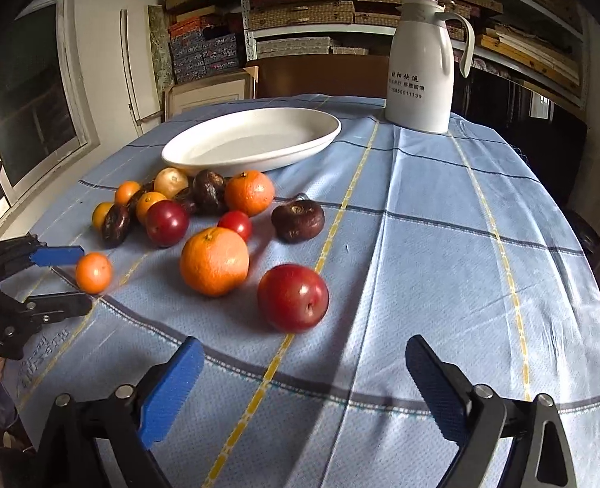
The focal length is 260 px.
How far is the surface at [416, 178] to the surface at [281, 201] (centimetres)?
16.3 cm
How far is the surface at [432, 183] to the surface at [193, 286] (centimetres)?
27.0 cm
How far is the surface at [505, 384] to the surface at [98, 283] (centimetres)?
30.2 cm
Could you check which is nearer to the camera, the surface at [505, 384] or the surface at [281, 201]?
the surface at [505, 384]
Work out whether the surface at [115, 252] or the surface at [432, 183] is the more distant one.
the surface at [432, 183]
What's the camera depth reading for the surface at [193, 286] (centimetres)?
15.3 cm
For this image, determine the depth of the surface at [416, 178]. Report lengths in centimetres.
27.5 cm
